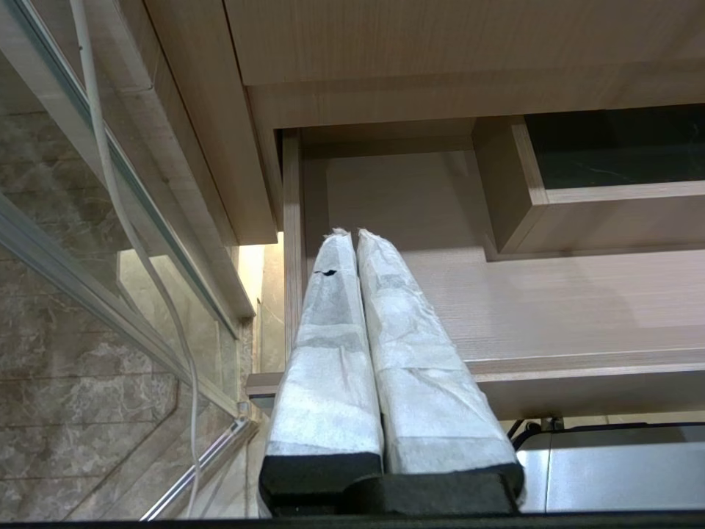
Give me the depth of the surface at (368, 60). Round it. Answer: The camera is 38 centimeters from the surface at (368, 60).
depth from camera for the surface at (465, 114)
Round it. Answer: 46 centimeters from the camera.
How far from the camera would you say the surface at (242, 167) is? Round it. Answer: About 49 centimeters from the camera.
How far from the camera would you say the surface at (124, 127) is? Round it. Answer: The camera is 33 centimeters from the surface at (124, 127).
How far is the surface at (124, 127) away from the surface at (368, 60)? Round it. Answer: 20 centimeters
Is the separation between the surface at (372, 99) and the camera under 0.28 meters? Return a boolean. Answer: False
